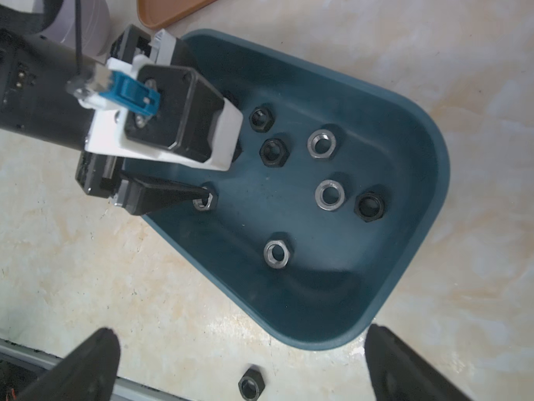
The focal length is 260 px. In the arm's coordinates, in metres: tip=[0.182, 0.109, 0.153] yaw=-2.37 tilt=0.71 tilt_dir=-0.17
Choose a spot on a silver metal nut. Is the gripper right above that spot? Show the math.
Silver metal nut: pixel (321, 134)
Where the gripper would land: (321, 260)
Offset right in the image ~ 0.004 m
Offset up in the image ~ 0.100 m
Image right, in the arm's axes = (cos(yaw), sin(yaw)) = (cos(-2.37), sin(-2.37)) = (-0.717, -0.697)
Image up, in the arm's axes = (-sin(yaw), cos(yaw)) = (0.697, -0.717)
Move = offset right * image right + offset up * image up = 0.004 * (-0.717, -0.697) + 0.100 * (0.697, -0.717) = (0.067, -0.074) m
New position = tip + move = (0.182, 0.109) + (0.067, -0.074) = (0.249, 0.035) m
Length of the move = sqrt(0.067**2 + (-0.074)**2) = 0.100 m
Lined up (within 0.02 m)? 0.100 >= 0.02, so no
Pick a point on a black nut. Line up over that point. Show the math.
Black nut: pixel (275, 152)
Where the gripper would land: (321, 260)
Offset right in the image ~ -0.039 m
Offset up in the image ~ 0.090 m
Image right, in the arm's axes = (cos(yaw), sin(yaw)) = (cos(-2.37), sin(-2.37)) = (-0.717, -0.697)
Image up, in the arm's axes = (-sin(yaw), cos(yaw)) = (0.697, -0.717)
Move = offset right * image right + offset up * image up = -0.039 * (-0.717, -0.697) + 0.090 * (0.697, -0.717) = (0.091, -0.037) m
New position = tip + move = (0.182, 0.109) + (0.091, -0.037) = (0.273, 0.072) m
Length of the move = sqrt(0.091**2 + (-0.037)**2) = 0.098 m
Lined up to begin with (within 0.02 m)? 0.098 >= 0.02, so no
